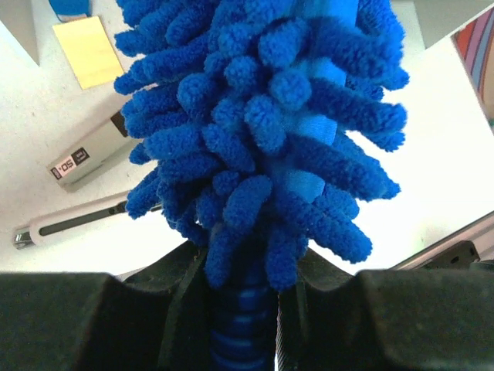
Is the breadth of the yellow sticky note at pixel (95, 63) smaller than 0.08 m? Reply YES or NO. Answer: YES
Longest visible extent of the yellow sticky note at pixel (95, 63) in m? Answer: 0.076 m
